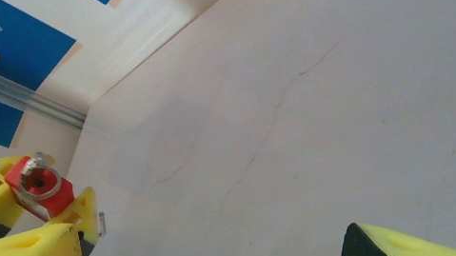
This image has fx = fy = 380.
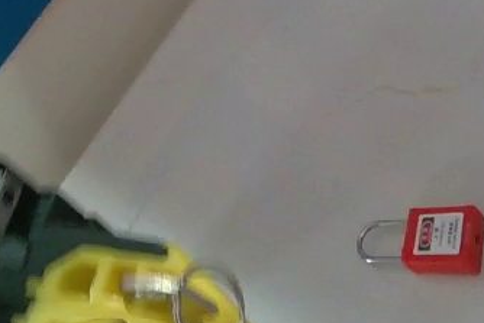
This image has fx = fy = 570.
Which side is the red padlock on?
right
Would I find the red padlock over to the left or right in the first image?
left
